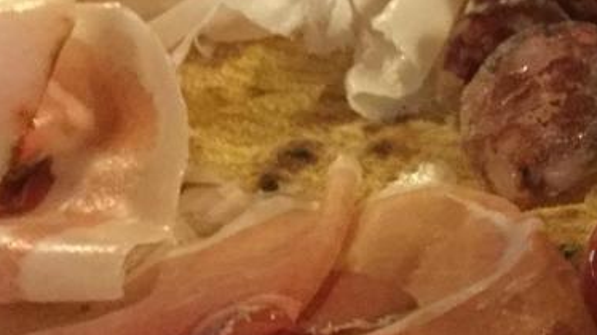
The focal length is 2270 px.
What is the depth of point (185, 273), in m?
0.426
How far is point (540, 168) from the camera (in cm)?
44.6
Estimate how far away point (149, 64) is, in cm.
46.4
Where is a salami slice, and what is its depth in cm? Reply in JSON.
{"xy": [543, 110], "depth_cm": 44.8}
